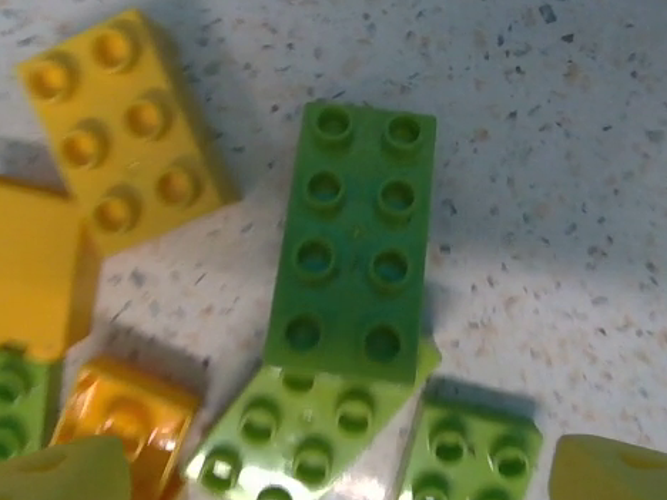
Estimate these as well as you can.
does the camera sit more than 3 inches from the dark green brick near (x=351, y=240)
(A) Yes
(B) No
A
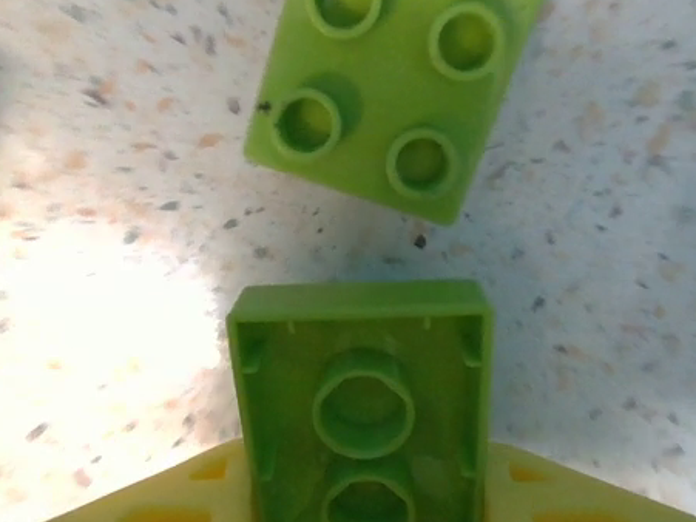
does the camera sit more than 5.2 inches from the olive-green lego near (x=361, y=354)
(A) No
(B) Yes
A
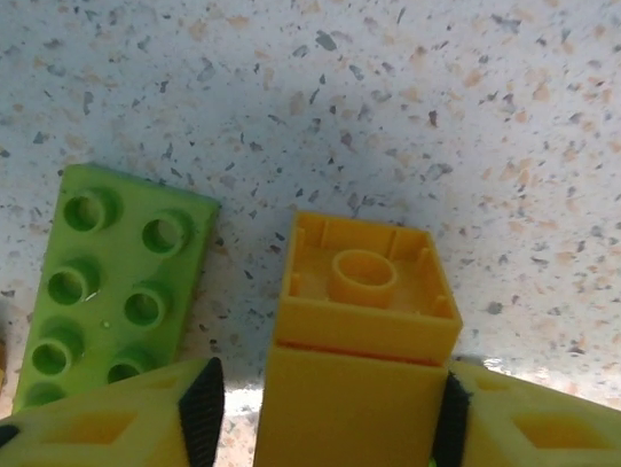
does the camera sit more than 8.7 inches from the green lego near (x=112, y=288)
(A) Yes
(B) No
B
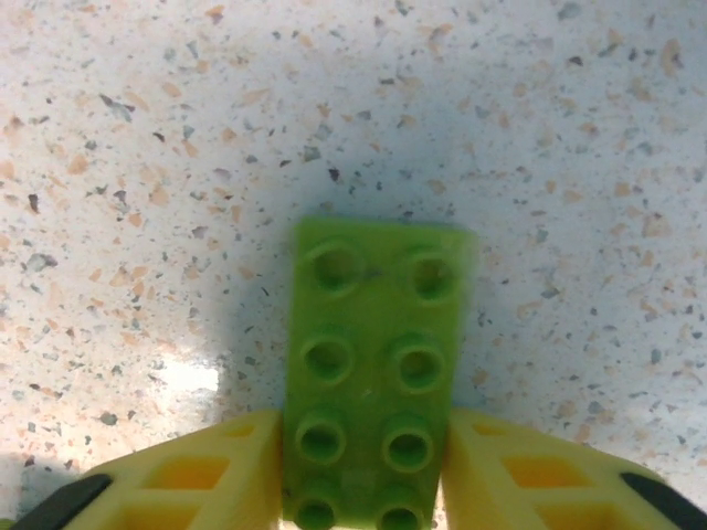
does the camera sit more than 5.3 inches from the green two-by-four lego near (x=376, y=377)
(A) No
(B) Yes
A
